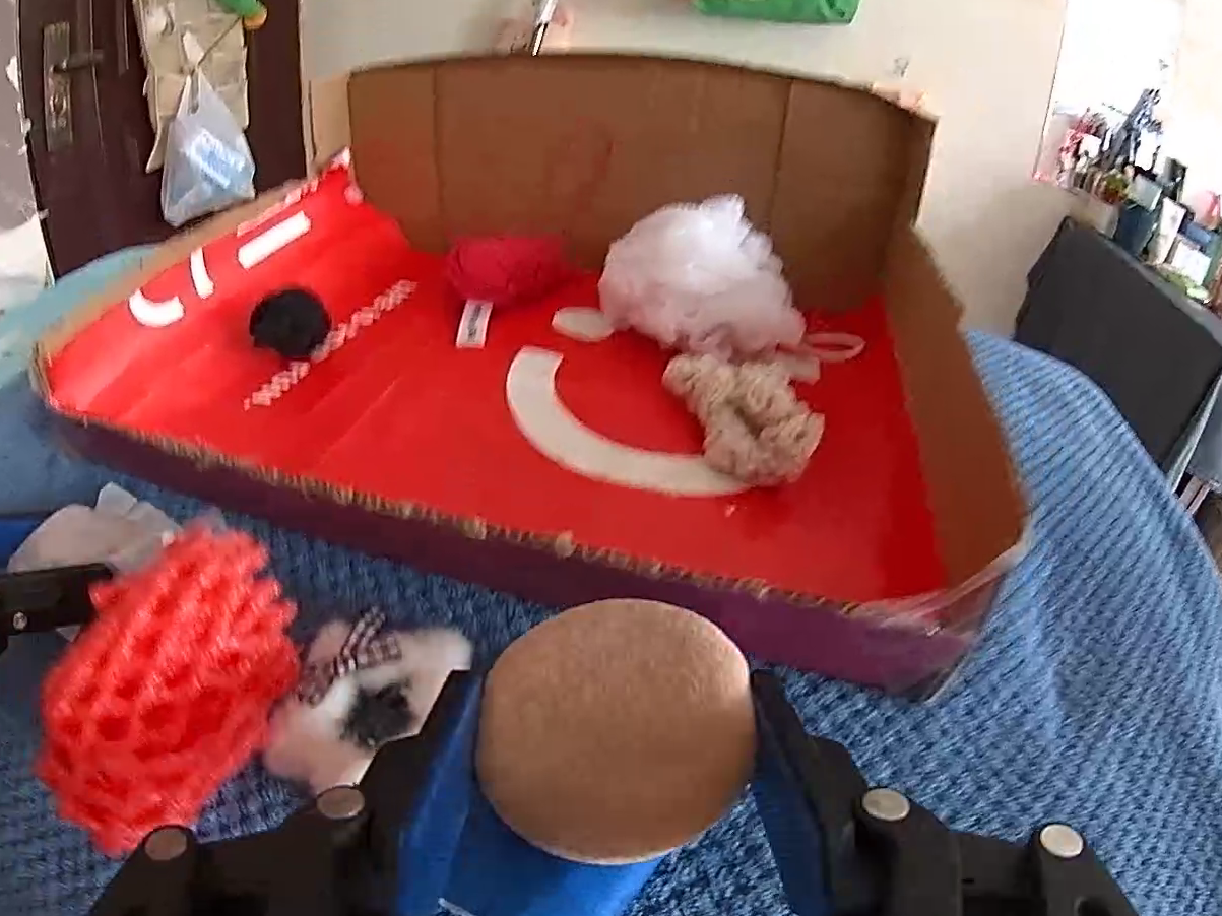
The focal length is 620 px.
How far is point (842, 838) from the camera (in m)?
0.071
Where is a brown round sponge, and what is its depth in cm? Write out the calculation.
Location: (617, 719)
Edge pixels: (479, 731), (754, 731)
Apparent size = 754 - 479 = 275 px
Real size ~ 4.9 cm
Depth = focal length * real size / apparent size = 620 * 4.9 / 275 = 11.0 cm
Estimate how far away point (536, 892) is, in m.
0.110
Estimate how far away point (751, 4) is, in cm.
79.5
